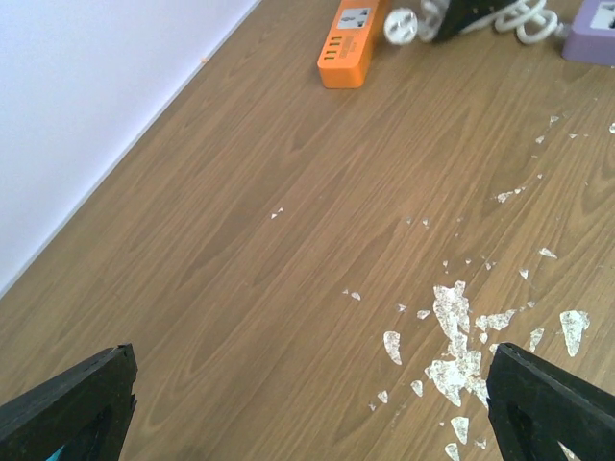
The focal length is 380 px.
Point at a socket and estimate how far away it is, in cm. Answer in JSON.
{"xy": [346, 43], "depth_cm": 42.4}
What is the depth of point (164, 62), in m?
0.527
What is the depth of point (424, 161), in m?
0.366
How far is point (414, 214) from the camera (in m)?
0.346
